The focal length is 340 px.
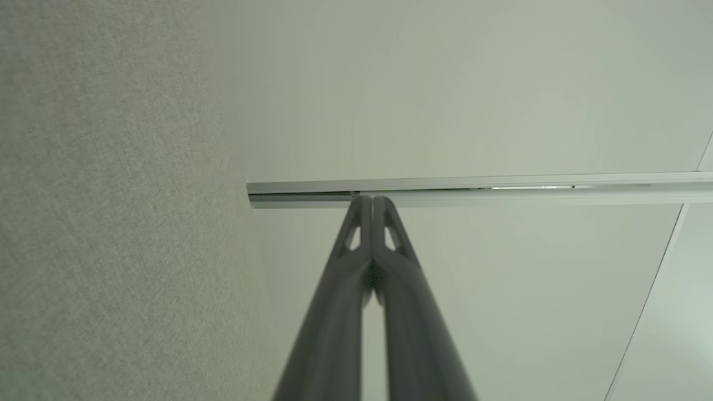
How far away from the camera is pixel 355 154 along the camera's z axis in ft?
2.38

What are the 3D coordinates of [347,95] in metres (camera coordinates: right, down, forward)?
(-0.017, -0.210, 0.662)

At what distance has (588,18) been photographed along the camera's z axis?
1.889 ft

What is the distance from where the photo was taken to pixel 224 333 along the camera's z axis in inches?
13.69

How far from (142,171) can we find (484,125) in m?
0.63

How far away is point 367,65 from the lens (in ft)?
2.07

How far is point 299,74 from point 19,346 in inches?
22.94

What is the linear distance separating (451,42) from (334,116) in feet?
0.88

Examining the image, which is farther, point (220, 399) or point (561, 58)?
point (561, 58)

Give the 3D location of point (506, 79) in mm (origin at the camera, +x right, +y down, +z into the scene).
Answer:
(299, -243, 637)

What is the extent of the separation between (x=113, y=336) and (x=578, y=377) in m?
1.30

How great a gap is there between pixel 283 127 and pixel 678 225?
98.9cm

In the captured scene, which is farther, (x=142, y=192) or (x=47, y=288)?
(x=142, y=192)

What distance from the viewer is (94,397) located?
0.633 ft

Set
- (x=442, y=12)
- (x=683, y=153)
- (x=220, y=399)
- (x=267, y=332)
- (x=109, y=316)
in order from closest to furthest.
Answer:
(x=109, y=316) → (x=220, y=399) → (x=267, y=332) → (x=442, y=12) → (x=683, y=153)

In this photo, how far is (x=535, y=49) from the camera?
0.61 meters

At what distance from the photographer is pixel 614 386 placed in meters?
1.07

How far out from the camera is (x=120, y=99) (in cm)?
21.5

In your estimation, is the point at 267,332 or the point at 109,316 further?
the point at 267,332

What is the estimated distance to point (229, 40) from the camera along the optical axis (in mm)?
622

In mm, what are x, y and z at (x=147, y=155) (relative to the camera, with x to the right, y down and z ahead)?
(-144, -32, 241)

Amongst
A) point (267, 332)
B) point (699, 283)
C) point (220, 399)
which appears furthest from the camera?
point (699, 283)

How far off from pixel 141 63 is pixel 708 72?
3.209ft
